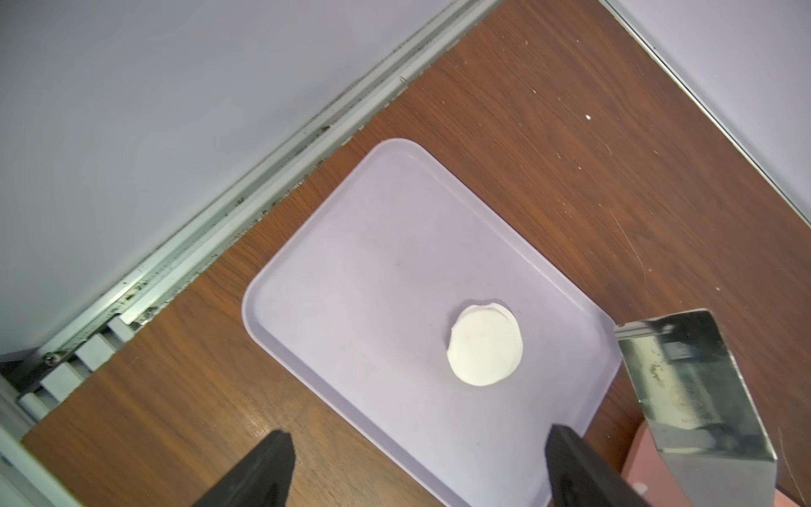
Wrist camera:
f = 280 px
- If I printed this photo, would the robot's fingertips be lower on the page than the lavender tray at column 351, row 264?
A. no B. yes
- B
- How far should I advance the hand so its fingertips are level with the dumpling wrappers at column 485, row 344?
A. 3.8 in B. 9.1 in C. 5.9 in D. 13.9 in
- C
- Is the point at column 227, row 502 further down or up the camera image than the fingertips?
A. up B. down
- B
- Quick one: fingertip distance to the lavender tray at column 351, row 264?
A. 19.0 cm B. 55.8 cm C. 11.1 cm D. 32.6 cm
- A
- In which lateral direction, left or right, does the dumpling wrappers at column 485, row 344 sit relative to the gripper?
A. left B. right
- B
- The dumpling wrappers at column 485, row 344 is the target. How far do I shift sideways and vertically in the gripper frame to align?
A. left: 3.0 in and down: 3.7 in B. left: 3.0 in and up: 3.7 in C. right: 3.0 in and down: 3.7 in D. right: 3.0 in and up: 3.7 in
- C
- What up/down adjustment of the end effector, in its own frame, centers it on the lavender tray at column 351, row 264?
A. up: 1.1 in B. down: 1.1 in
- B
